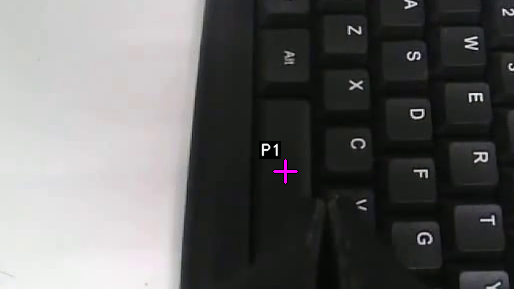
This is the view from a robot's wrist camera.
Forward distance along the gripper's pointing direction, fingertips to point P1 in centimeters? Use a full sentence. For the fingertips to be even with point P1, the arm must advance 3.4 cm.
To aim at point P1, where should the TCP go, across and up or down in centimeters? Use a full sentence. The end effector points straight at point P1 after shifting 1.1 cm to the left and 0.7 cm up.
